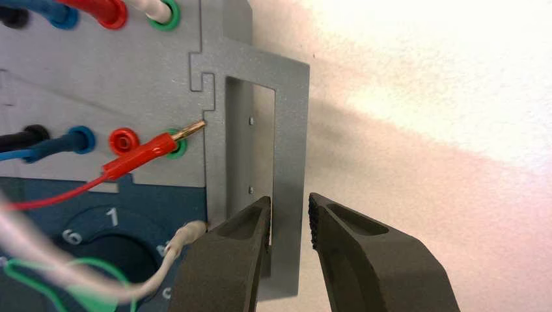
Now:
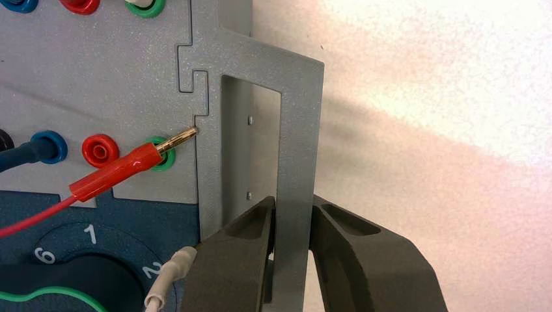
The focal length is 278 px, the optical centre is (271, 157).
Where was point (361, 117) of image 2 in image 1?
[351, 118]
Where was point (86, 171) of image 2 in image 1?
[112, 158]
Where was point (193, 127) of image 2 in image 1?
[202, 120]
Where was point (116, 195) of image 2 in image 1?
[135, 181]
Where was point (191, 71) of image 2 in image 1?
[201, 74]
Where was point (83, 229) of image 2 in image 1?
[106, 212]
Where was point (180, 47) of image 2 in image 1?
[192, 54]
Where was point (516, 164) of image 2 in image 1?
[495, 158]
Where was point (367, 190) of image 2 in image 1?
[359, 185]
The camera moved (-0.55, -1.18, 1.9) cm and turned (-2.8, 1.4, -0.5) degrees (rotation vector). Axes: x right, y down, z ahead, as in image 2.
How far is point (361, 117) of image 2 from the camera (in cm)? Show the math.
Match in image 1: (351, 118)
Lens distortion: small
With the camera's turn undone = (351, 118) rotated by (2.8, -1.4, 0.5) degrees = (345, 105)
Disparity in x = 345 − 361 = -16 px
Pixels from centre = 345 − 271 = 74 px
Depth = (focal length × move right − pixels from centre × move ahead) / disparity = (278 × (-0.55) − 74 × 1.9) / (-16) = (-152.9 − 140.6) / (-16) = -293.5 / (-16) = 18.3 cm
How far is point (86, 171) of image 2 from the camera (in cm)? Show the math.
Match in image 1: (112, 158)
Lens distortion: small
With the camera's turn undone = (112, 158) rotated by (2.8, -1.4, 0.5) degrees = (103, 143)
Disparity in y = 143 − 171 = -28 px
Pixels from centre = 143 − 157 = -14 px
Depth = (focal length × move down − pixels from centre × move ahead) / disparity = (278 × (-1.18) − (-14) × 1.9) / (-28) = (-328.04 − (-26.6)) / (-28) = -301.44 / (-28) = 10.8 cm
